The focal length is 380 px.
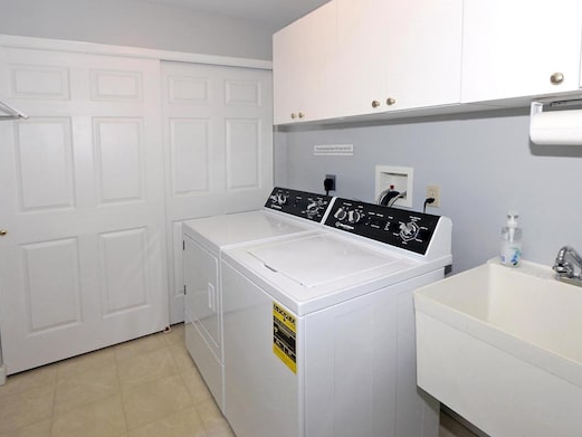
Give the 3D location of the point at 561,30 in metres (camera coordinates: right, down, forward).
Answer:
(0.72, -0.50, 1.00)

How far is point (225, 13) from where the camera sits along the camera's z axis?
8.54ft

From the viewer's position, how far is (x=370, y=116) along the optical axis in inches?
70.0

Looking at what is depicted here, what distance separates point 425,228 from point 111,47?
6.90ft

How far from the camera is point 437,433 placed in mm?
1640

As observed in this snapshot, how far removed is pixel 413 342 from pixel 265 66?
2.21 metres

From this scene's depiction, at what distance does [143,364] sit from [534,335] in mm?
2119

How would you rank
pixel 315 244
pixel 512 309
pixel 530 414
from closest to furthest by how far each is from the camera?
pixel 530 414 → pixel 512 309 → pixel 315 244

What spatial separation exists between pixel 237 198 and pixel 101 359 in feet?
4.58

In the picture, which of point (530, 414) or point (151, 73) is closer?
point (530, 414)

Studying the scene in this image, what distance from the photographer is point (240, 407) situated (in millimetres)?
1647

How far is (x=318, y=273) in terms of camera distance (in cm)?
137

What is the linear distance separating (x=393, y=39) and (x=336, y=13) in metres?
0.41

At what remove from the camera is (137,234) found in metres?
2.59

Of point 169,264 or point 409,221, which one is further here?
point 169,264

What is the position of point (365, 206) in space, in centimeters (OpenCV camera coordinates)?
(35, -6, 179)

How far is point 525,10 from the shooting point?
3.49 feet

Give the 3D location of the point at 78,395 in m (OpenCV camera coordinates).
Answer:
(-1.16, 0.96, 2.11)

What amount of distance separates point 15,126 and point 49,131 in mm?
161

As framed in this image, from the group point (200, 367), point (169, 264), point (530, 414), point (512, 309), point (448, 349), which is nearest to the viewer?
point (530, 414)

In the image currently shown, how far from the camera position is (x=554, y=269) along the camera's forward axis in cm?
132

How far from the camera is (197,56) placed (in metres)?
2.58
